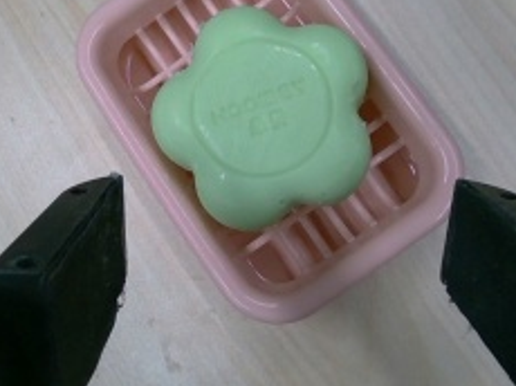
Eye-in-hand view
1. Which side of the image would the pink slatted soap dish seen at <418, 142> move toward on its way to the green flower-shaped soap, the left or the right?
left
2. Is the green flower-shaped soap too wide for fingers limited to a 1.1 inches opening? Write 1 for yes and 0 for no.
1
